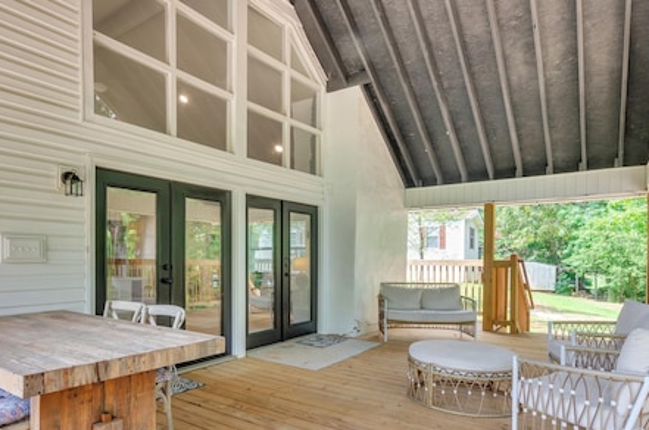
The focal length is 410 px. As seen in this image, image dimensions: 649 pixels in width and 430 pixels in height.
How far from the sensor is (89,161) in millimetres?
3414

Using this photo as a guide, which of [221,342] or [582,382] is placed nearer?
[221,342]

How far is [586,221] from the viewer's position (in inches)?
559

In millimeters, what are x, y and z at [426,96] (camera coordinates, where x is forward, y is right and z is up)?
(7012, 1568, 1869)

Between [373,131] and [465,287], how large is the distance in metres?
4.02

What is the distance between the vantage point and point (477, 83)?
6.68 meters

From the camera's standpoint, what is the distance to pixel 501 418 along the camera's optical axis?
3301mm

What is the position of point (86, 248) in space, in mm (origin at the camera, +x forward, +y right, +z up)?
(3322, -2111, -289)

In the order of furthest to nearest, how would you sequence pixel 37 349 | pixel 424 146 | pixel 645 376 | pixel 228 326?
pixel 424 146
pixel 228 326
pixel 645 376
pixel 37 349

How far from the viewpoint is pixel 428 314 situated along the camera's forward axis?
602 cm

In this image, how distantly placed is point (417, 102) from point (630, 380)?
5.48 meters

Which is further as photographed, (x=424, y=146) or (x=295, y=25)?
(x=424, y=146)

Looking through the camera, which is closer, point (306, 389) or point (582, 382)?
point (582, 382)

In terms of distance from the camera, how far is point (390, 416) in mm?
3232

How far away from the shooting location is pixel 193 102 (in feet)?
15.4

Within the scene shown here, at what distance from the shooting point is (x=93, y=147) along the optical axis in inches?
137

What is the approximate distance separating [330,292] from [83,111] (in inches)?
175

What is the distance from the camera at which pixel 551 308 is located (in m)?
10.2

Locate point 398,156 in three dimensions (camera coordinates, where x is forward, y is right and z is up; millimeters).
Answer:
(7892, 1298, 1041)

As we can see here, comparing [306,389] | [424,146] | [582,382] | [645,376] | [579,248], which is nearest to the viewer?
[645,376]

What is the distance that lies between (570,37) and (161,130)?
5.36 metres

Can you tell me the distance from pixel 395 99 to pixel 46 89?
5265 millimetres

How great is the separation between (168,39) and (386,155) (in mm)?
4310
